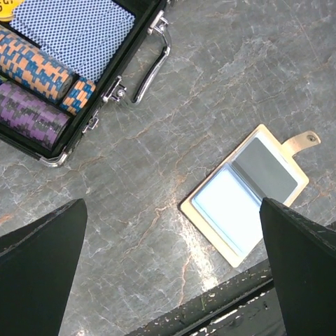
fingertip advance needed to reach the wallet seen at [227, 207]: 11.6 centimetres
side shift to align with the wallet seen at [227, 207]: Right 6.3 centimetres
